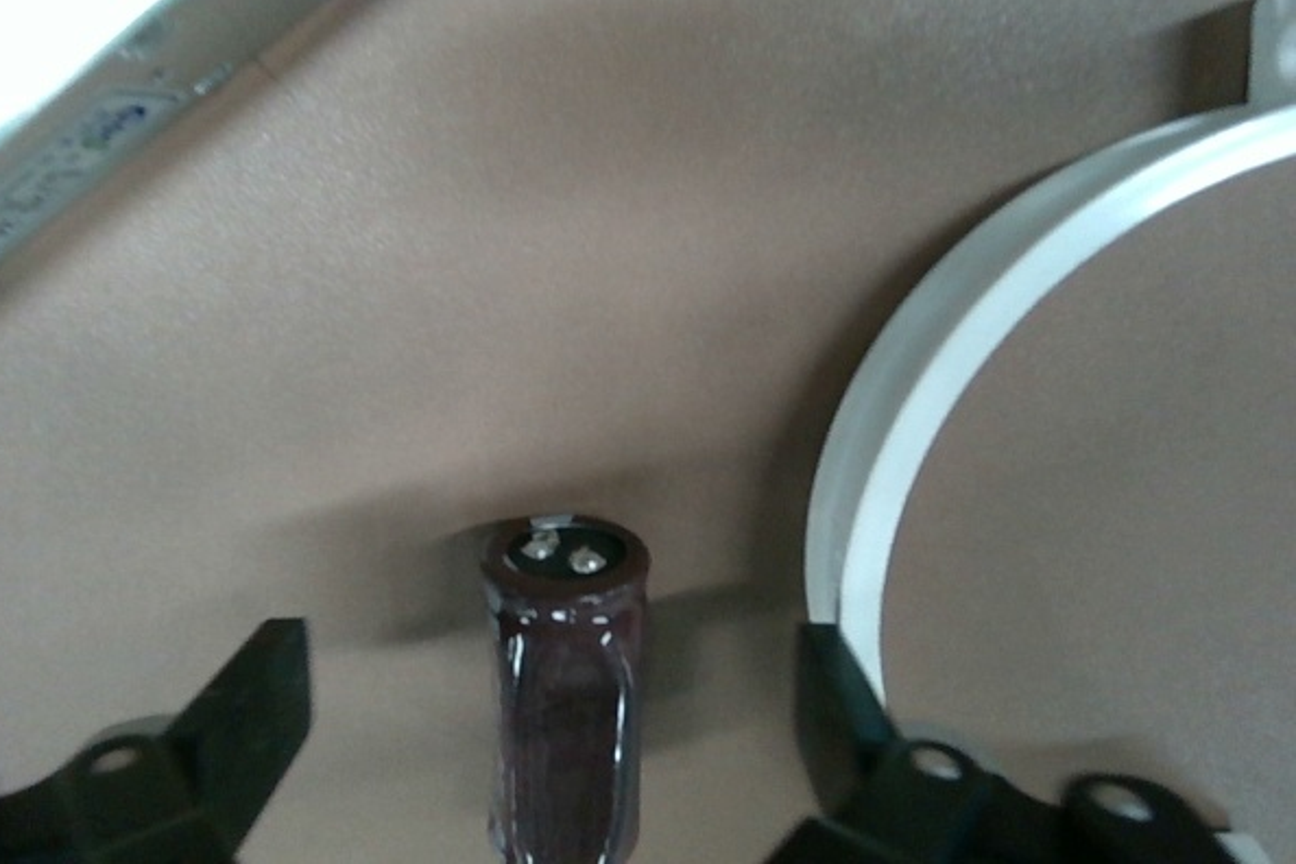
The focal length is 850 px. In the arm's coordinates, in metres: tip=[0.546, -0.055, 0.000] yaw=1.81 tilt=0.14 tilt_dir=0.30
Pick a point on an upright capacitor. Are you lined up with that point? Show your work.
Upright capacitor: at (566, 679)
Where the gripper would land: (551, 669)
Error right in the image ≈ 0.004 m
Error up in the image ≈ 0.010 m
Image right, in the arm's axes = (cos(yaw), sin(yaw)) = (cos(1.81), sin(1.81)) = (-0.237, 0.972)
Image up, in the arm's axes = (-sin(yaw), cos(yaw)) = (-0.972, -0.237)
Move = error right × image right + error up × image up = 0.004 × (-0.237, 0.972) + 0.010 × (-0.972, -0.237) = (-0.011, 0.002) m
New position = tip + move = (0.546, -0.055) + (-0.011, 0.002) = (0.535, -0.053) m
Length of the move = √((-0.011)² + 0.002²) = 0.011 m
Lined up (within 0.02 m)? 0.011 < 0.02, so yes
